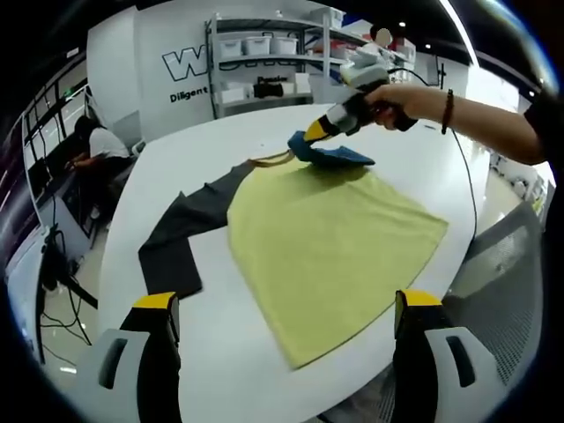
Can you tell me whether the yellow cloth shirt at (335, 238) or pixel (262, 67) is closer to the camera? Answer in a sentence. The yellow cloth shirt at (335, 238) is the nearer one.
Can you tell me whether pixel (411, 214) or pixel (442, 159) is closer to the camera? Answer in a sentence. Pixel (411, 214) is the nearer one.
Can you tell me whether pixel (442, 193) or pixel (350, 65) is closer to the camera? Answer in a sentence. Pixel (350, 65) is the nearer one.
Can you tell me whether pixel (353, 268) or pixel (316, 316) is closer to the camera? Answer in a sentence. Pixel (316, 316) is the nearer one.
